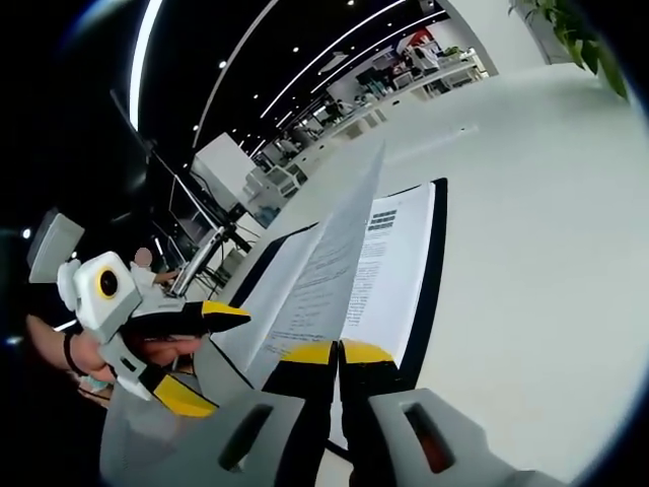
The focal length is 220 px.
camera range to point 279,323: 25.4cm
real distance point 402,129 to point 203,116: 399.0cm
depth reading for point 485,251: 14.4cm
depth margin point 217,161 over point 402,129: 331.5cm
